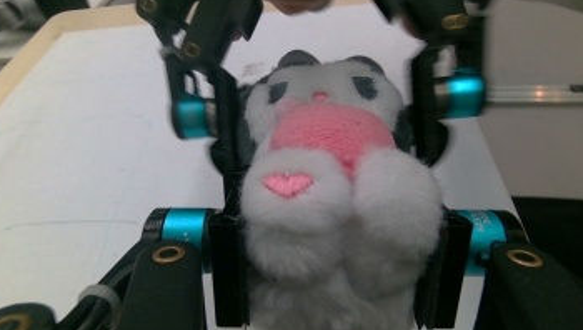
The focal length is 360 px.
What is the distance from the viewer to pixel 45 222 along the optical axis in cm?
29.3

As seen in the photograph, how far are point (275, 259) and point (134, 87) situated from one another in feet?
1.287

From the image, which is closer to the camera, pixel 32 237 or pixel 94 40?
pixel 32 237

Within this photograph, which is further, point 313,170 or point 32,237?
point 32,237

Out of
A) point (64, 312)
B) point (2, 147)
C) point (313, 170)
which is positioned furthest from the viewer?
point (2, 147)

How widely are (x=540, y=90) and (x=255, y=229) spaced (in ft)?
4.529

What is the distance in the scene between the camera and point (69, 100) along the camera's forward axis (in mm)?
404

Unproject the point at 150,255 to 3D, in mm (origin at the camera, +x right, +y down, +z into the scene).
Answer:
(-27, 17, 68)

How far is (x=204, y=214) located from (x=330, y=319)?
37 mm

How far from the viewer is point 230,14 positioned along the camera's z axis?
5.26 inches

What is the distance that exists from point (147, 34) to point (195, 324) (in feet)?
1.662

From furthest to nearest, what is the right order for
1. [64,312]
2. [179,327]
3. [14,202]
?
[14,202], [64,312], [179,327]

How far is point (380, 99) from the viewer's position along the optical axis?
0.095 m

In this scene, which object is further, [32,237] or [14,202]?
[14,202]

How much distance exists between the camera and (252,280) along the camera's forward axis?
0.078 m

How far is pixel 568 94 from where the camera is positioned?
3.739 feet

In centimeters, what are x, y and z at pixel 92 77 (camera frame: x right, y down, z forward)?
(-23.7, -10.4, 42.9)

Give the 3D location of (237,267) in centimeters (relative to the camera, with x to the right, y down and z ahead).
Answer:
(-1.2, 2.2, 7.7)

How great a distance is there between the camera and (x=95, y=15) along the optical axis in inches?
23.06

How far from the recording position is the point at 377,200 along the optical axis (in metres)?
0.067

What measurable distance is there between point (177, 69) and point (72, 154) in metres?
0.277

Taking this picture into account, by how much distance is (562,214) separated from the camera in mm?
376

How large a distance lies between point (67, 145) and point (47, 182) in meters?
0.046
